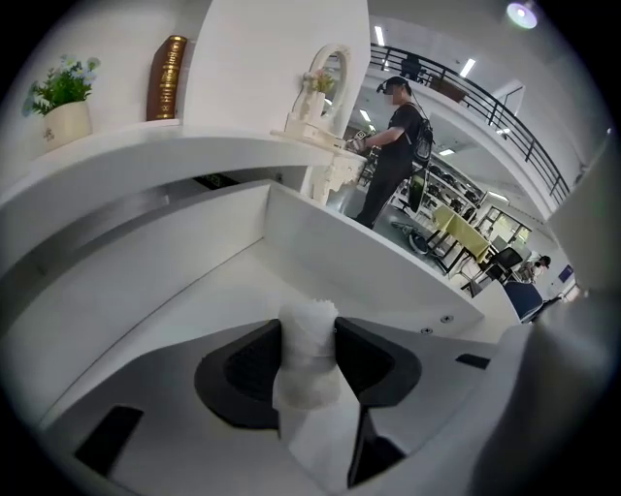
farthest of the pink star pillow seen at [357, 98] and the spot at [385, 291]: not found
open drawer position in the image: [185, 311]
